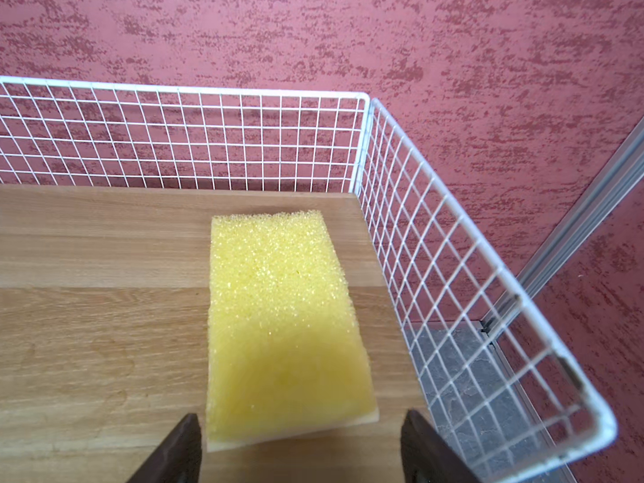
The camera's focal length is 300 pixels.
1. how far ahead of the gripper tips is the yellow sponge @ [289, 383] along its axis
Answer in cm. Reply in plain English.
Roughly 2.3 centimeters.
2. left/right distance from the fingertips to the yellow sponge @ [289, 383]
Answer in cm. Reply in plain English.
Just about 0.2 centimeters left.
